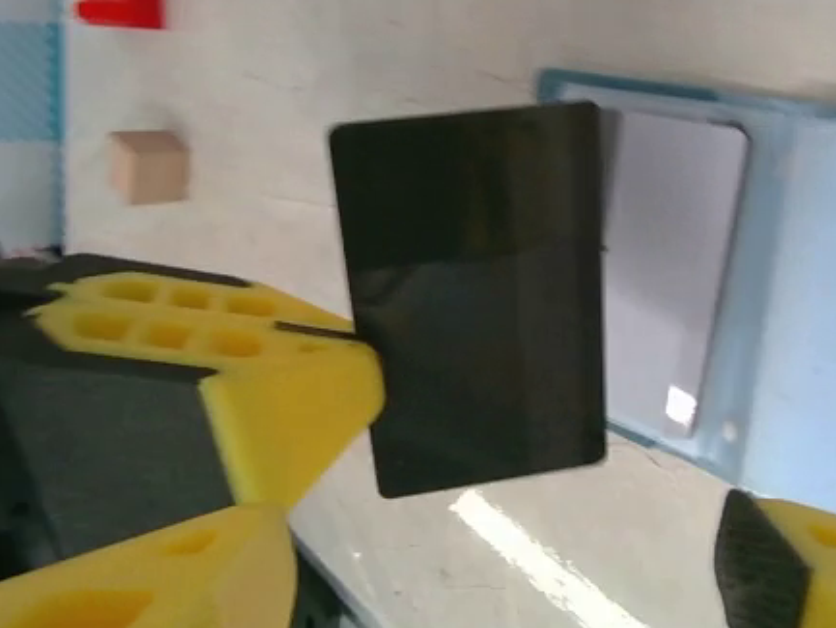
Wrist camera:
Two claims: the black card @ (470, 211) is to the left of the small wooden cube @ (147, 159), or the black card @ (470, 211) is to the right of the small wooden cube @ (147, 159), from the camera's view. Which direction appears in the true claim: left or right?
right
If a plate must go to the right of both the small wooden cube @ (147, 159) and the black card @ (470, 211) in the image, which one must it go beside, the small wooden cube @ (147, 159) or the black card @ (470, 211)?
the black card
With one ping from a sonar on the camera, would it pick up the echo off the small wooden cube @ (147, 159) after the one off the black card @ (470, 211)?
yes
